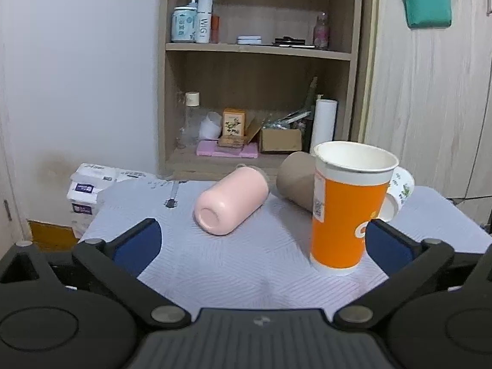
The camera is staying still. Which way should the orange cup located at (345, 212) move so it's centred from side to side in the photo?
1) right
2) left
2) left
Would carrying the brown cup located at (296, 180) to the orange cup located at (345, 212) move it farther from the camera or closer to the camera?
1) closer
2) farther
1) closer
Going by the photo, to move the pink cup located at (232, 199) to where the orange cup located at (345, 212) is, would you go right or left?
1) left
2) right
2) right
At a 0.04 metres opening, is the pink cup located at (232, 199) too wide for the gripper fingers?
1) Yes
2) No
1) Yes
